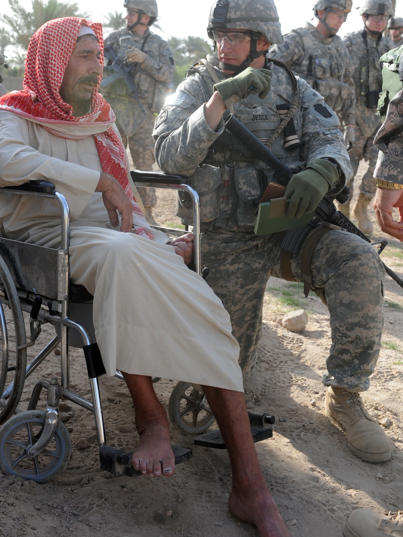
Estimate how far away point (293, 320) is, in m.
4.211
